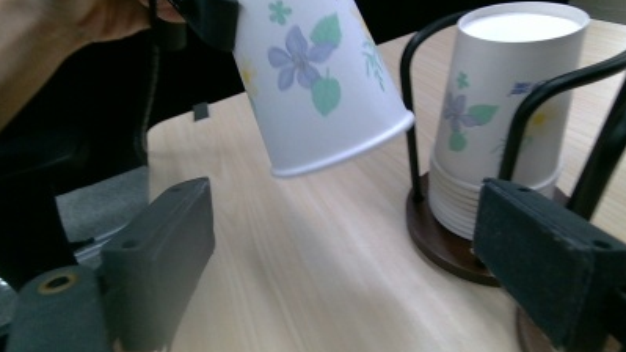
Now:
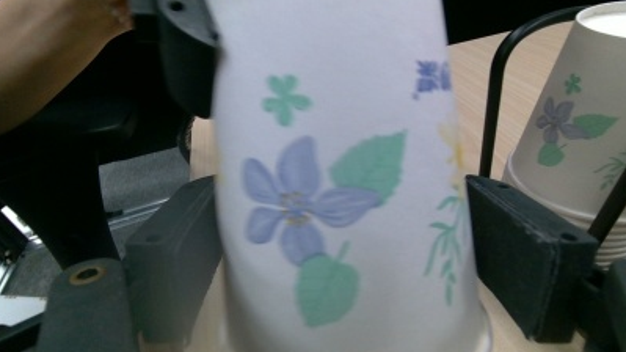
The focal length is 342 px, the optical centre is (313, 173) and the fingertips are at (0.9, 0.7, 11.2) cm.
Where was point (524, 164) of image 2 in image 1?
[441, 152]
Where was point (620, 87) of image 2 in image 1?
[495, 80]
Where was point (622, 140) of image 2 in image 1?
[504, 124]
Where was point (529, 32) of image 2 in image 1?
[427, 36]
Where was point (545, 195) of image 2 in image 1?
[458, 176]
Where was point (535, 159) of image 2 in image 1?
[448, 146]
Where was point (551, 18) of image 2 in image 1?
[444, 21]
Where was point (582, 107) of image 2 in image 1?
[472, 99]
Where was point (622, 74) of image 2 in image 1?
[494, 70]
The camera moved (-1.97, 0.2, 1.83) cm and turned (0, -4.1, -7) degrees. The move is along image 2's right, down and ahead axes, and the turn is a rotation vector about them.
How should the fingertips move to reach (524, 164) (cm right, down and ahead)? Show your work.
Same point in image 1: (441, 152)
Lens distortion: small
Without the rotation = (441, 152) rotated by (0, 4.1, 7) degrees = (471, 169)
Disparity in x = 471 − 524 = -53 px
Pixels from centre = 471 − 313 = 158 px
Depth = (focal length × move right − pixels from centre × move ahead) / disparity = (342 × (-1.97) − 158 × 1.83) / (-53) = (-673.74 − 289.14) / (-53) = -962.88 / (-53) = 18.2 cm
Right of the camera ≈ 11.4 cm
Down from the camera ≈ -0.5 cm
Offset = (right, down, depth) − fingertips = (11.4, -0.5, 18.2) − (0.9, 0.7, 11.2) = (10.5, -1.2, 7.0) cm
Between the fingers? no
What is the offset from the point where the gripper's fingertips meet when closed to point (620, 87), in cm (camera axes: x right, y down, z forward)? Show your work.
Same point in image 1: (495, 80)
Lens distortion: small
Without the rotation = (495, 80) rotated by (0, 4.1, 7) degrees = (538, 101)
Disparity in x = 538 − 620 = -82 px
Pixels from centre = 538 − 313 = 225 px
Depth = (focal length × move right − pixels from centre × move ahead) / disparity = (342 × (-1.97) − 225 × 1.83) / (-82) = (-673.74 − 411.75) / (-82) = -1085.49 / (-82) = 13.2 cm
Right of the camera ≈ 12.0 cm
Down from the camera ≈ -3.4 cm
Offset = (right, down, depth) − fingertips = (12.0, -3.4, 13.2) − (0.9, 0.7, 11.2) = (11.1, -4.1, 2.0) cm
Between the fingers? no
